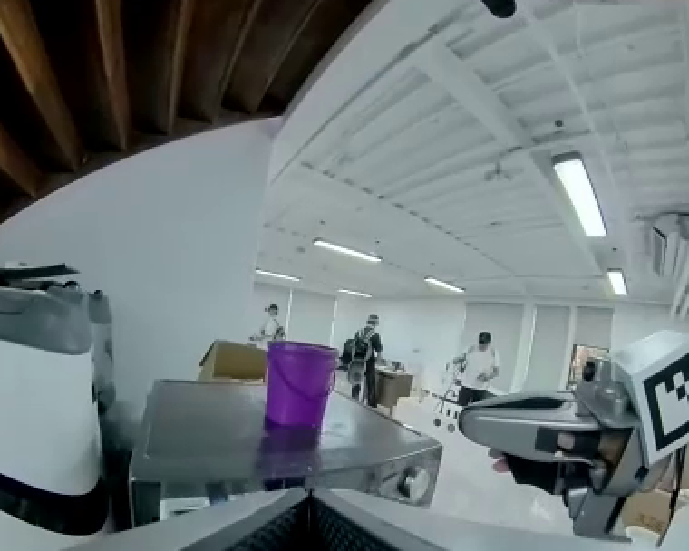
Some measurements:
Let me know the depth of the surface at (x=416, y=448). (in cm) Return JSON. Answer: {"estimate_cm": 47.3}
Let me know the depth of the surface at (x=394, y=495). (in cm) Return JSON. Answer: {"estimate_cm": 40.1}
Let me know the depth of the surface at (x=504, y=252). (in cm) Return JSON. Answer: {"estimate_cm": 397.0}
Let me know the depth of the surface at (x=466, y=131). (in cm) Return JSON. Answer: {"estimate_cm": 198.8}
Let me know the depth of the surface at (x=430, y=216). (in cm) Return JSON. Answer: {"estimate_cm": 345.4}
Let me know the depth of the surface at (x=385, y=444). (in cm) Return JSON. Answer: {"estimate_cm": 47.8}
